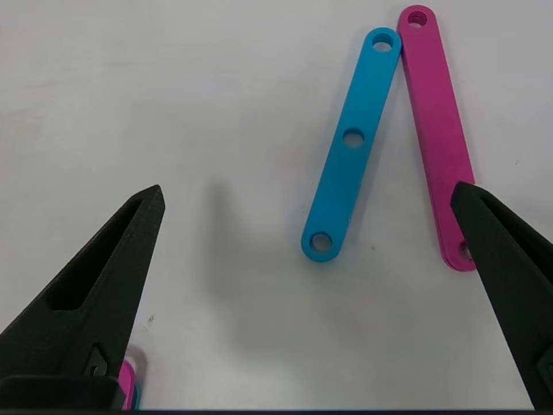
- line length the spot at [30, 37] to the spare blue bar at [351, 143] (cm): 19
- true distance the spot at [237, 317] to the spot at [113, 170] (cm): 10
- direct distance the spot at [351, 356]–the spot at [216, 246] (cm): 8
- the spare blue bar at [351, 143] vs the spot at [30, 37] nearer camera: spare blue bar at [351, 143]
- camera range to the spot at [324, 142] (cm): 18
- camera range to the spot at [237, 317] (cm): 17
